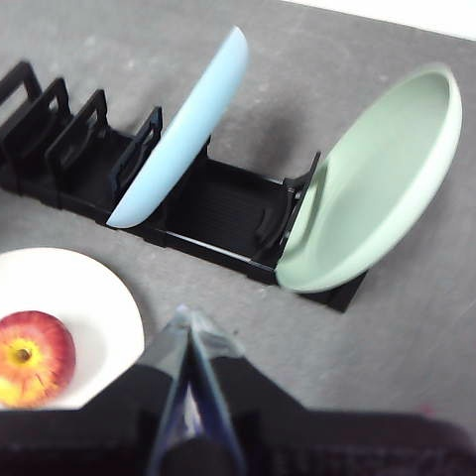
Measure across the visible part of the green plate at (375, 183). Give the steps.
Real size ≈ 17.4 cm
Opposite edges: (291, 289), (455, 83)
Size in pixels = √((455 - 291)² + (289 - 83)²) = 263 px
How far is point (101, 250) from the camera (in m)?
0.443
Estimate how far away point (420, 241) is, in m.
0.437
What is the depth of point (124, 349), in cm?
37.1
